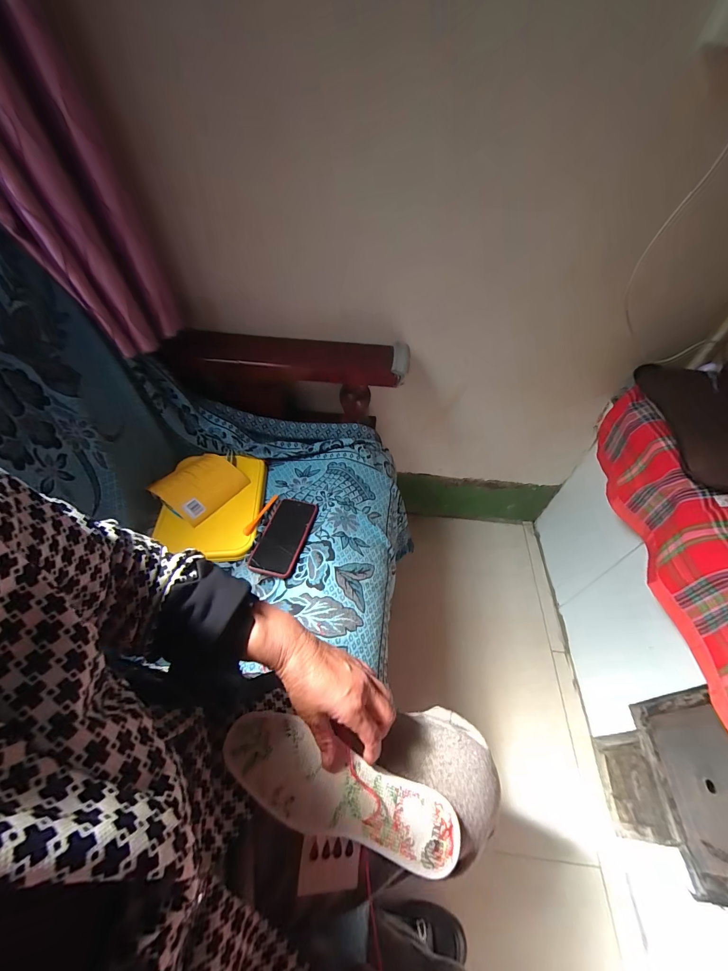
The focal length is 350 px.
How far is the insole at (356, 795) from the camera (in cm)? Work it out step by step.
Endpoints: (226, 736), (458, 861)
Actual span: about 25.4 cm
Span in the image = sqrt((458 - 226)^2 + (861 - 736)^2) = 264 px
Distance = focal length * actual span / span in the image = 350 * 25.4 / 264 = 33.7 cm
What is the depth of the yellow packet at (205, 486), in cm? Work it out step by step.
Endpoints: (169, 510), (230, 461)
Actual span: about 15.5 cm
Span in the image = sqrt((230 - 169)^2 + (510 - 461)^2) = 78 px
Distance = focal length * actual span / span in the image = 350 * 15.5 / 78 = 69.6 cm
